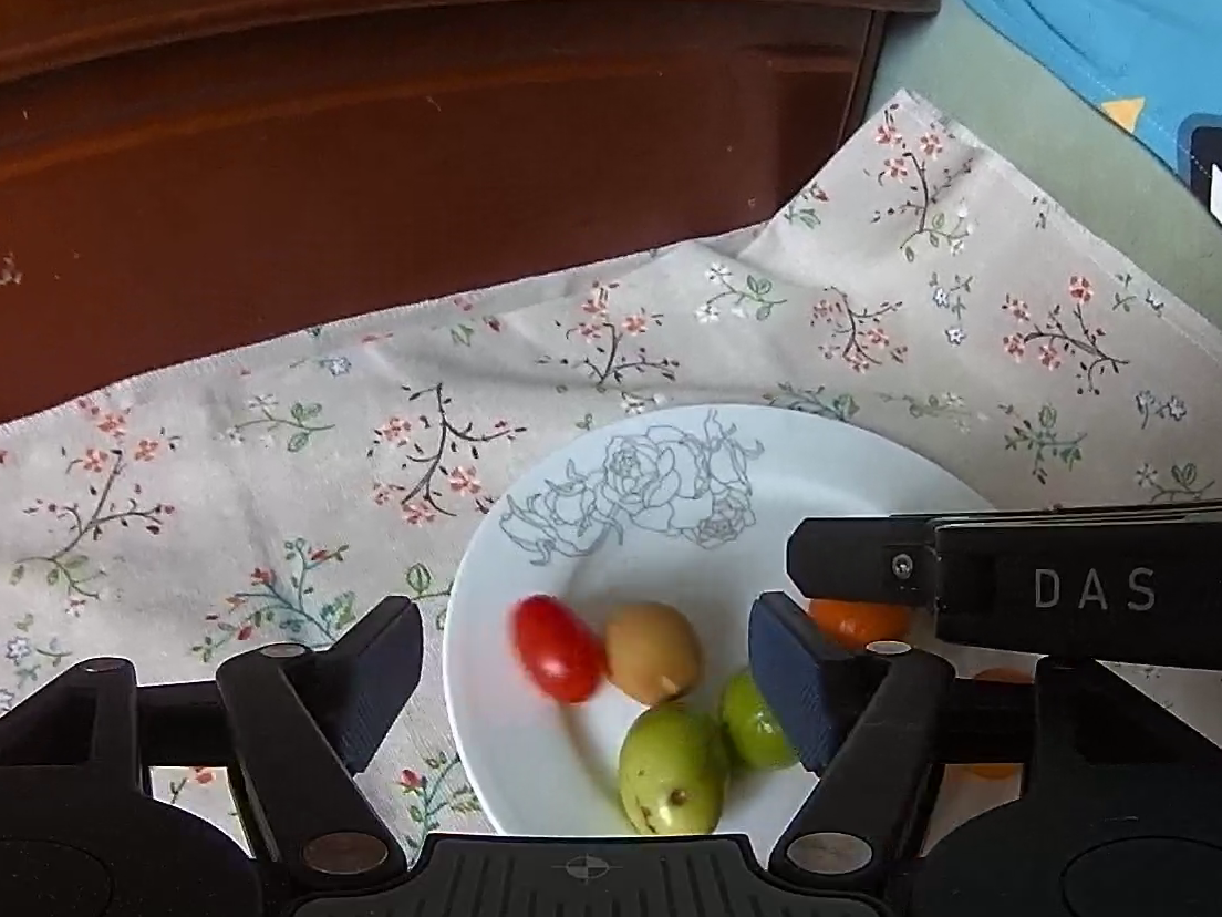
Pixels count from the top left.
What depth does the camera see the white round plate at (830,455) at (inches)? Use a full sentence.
The camera is separated from the white round plate at (830,455) by 11.4 in.
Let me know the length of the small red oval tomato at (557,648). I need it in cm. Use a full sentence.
Measured along its longest side, the small red oval tomato at (557,648) is about 3.3 cm.
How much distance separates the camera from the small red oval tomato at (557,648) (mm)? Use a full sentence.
From where the picture was taken, the small red oval tomato at (557,648) is about 213 mm away.
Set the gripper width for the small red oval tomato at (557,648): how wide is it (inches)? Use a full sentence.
To grasp the small red oval tomato at (557,648), the gripper must open about 0.8 in.
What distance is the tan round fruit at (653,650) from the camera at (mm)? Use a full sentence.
The camera is separated from the tan round fruit at (653,650) by 211 mm.
